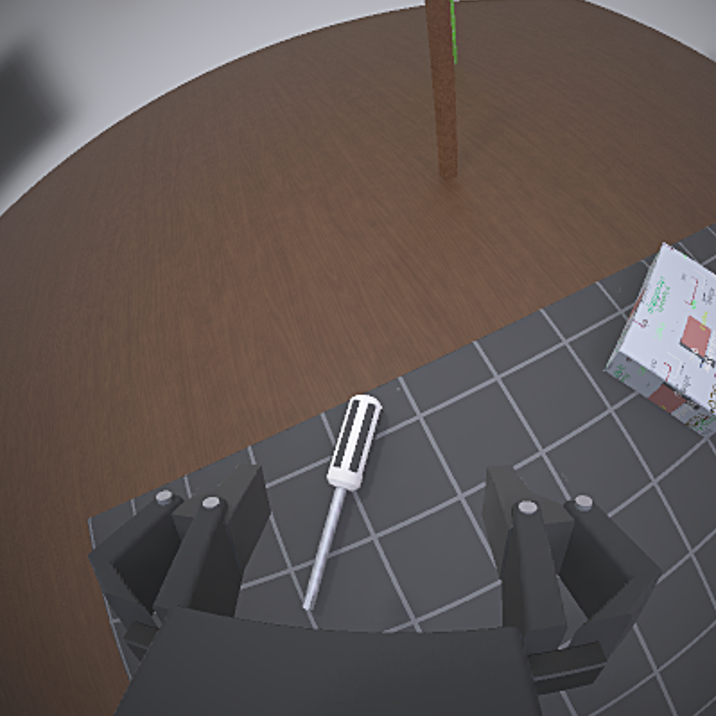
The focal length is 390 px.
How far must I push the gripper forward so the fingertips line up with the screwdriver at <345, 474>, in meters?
~0.090 m
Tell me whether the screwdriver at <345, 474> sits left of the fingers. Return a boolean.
true
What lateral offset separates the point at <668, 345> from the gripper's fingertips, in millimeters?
right 182 mm
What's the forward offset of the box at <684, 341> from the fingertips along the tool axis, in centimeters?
~11.2 cm
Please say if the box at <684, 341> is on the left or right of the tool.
right
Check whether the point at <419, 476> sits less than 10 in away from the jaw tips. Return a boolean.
true
